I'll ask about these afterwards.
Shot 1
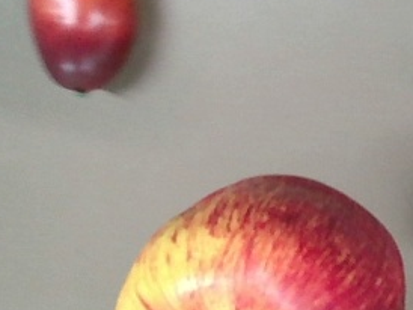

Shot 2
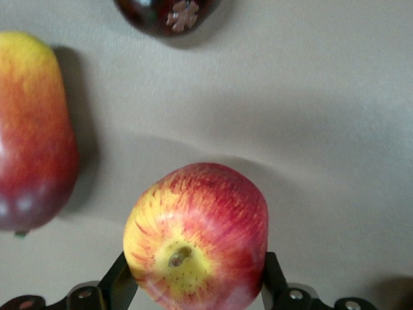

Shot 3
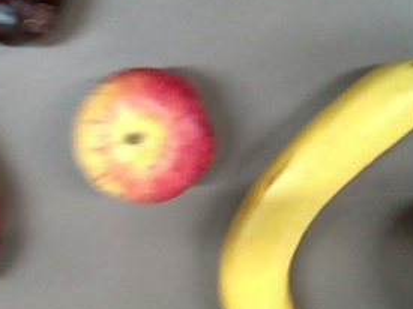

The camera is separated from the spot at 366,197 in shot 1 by forty centimetres.
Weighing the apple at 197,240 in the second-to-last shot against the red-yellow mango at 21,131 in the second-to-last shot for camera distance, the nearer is the apple.
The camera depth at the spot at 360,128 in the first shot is thirty-nine centimetres.
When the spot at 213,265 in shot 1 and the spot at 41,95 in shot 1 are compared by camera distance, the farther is the spot at 41,95 in shot 1.
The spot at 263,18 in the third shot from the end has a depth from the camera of thirty-nine centimetres.
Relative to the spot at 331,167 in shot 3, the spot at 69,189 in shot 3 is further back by five centimetres.
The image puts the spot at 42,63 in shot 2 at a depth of sixteen centimetres.
